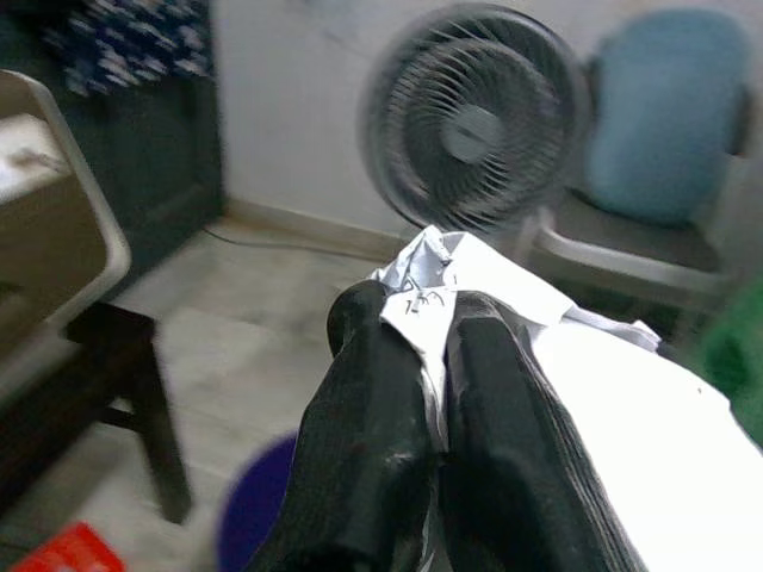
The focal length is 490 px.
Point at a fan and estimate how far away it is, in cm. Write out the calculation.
Position in the image: (475, 112)
Edge pixels: (373, 78), (569, 161)
Size in pixels = sqrt((569 - 373)**2 + (161 - 78)**2) = 213 px
True size ~ 24.1 cm
Depth = focal length * true size / size in pixels = 490 * 24.1 / 213 = 55.4 cm
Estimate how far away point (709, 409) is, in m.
0.10
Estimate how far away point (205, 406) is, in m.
1.00
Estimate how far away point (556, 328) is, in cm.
9.9
